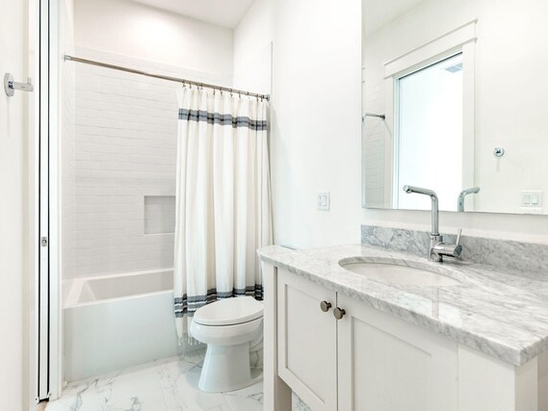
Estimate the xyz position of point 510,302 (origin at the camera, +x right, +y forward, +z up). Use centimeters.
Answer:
(50, 60, -20)

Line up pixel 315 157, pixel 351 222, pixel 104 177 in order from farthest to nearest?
pixel 104 177 → pixel 315 157 → pixel 351 222

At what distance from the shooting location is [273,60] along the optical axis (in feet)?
7.39

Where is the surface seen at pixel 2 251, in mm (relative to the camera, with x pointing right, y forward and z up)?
(-832, 935, -142)

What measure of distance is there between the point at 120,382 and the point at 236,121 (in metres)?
1.85

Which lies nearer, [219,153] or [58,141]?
[58,141]

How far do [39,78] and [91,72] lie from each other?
0.95 meters

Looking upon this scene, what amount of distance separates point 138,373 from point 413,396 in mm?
1863

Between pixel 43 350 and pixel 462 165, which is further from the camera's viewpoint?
pixel 43 350

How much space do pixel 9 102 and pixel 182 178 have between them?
3.55 feet

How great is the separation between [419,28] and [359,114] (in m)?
0.41

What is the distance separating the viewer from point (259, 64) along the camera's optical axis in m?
2.46

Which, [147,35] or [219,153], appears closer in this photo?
[219,153]

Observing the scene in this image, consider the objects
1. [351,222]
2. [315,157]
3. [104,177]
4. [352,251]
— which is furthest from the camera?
[104,177]

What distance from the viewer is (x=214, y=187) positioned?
2.11m

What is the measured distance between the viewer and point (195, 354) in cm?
215

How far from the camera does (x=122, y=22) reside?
8.47 ft

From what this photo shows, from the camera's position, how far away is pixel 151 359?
2.04 meters

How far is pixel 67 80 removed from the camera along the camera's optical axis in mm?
2056

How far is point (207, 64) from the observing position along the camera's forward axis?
292 centimetres

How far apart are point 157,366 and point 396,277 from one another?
1728 millimetres

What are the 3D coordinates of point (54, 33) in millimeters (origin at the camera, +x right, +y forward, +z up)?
(-1246, 1722, 980)

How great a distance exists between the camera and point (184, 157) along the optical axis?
6.66ft
